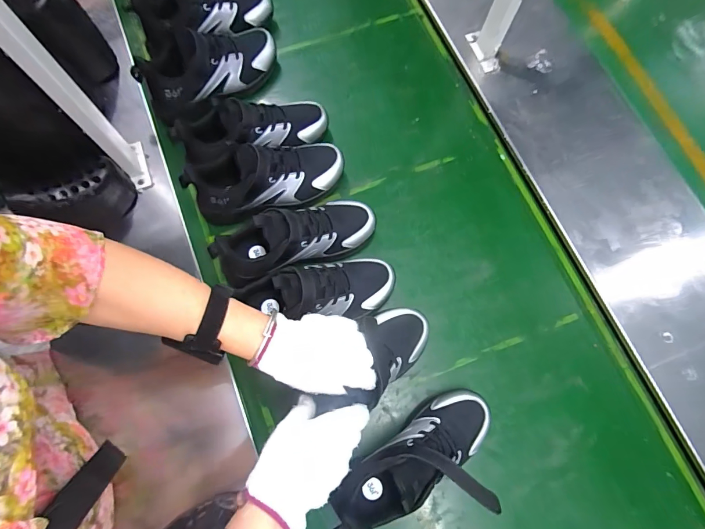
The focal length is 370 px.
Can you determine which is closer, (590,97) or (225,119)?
(225,119)

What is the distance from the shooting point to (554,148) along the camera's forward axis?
2.219 ft

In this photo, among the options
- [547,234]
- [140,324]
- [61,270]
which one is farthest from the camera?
[547,234]

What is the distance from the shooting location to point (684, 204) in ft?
2.110

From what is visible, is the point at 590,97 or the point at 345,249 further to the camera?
the point at 590,97

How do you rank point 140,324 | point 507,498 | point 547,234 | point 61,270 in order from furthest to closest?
1. point 547,234
2. point 507,498
3. point 140,324
4. point 61,270

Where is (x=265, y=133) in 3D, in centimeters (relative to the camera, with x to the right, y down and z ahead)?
(-14.2, -20.9, 59.3)

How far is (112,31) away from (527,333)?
92.7cm

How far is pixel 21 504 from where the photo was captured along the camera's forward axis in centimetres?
22.9

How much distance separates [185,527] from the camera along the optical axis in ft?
1.425

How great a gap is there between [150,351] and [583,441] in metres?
0.698

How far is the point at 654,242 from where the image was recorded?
0.620m

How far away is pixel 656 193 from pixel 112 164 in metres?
0.874

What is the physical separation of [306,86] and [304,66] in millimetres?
42

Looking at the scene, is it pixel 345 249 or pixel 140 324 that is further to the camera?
pixel 345 249

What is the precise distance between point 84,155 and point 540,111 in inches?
29.26

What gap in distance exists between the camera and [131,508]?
49.5 centimetres

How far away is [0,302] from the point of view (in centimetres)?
25.3

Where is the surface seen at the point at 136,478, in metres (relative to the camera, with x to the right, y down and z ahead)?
(-0.316, 0.311, 0.509)

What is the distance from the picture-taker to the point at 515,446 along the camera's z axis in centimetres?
54.5

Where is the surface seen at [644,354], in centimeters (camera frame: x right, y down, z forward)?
(45.1, 14.1, 58.1)

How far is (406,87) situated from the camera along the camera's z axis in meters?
0.737

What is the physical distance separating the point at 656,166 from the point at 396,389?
59.1 centimetres
